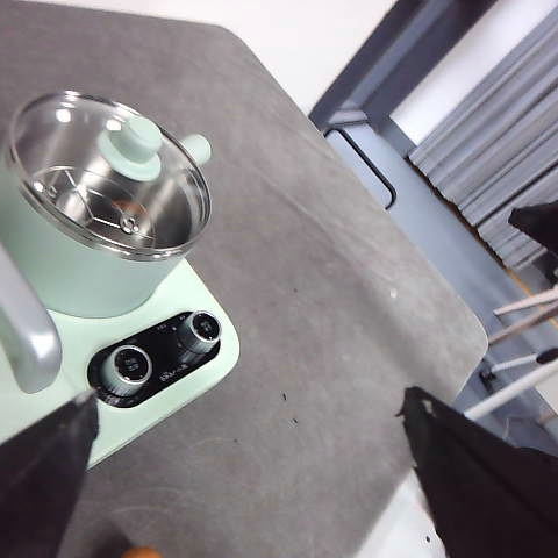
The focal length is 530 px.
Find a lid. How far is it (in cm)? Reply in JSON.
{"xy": [106, 174], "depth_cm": 38.5}
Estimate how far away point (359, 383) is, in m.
0.648
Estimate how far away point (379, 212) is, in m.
0.960
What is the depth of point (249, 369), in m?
0.559
